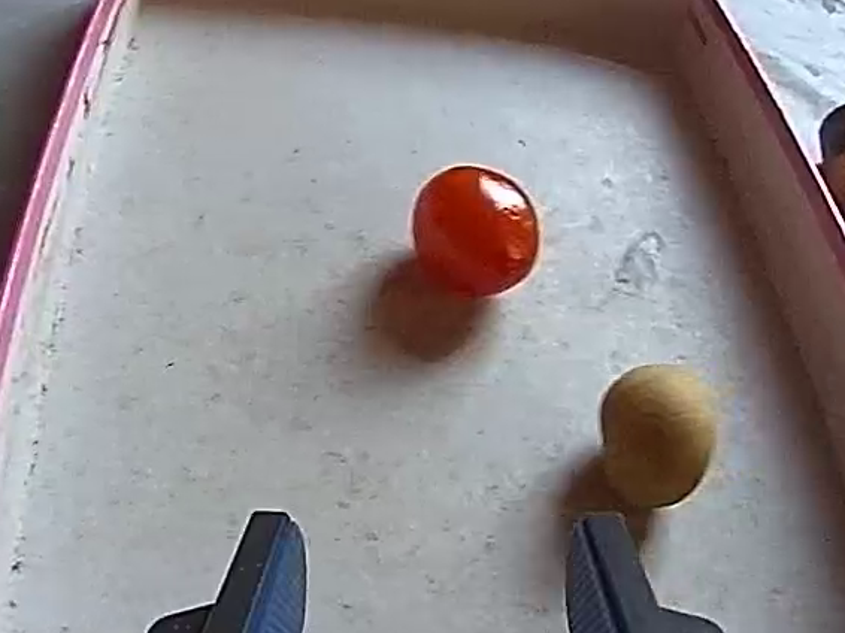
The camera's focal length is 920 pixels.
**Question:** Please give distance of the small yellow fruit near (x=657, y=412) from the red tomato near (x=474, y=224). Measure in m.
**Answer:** Roughly 0.059 m

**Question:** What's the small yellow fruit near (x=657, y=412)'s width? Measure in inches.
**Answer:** Roughly 0.9 in

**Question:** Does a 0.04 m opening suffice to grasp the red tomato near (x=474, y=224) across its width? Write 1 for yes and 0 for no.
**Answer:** 1

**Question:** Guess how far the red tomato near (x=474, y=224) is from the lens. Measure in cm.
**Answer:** Roughly 20.1 cm

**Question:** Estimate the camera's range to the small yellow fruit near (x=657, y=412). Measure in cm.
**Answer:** Roughly 17.2 cm

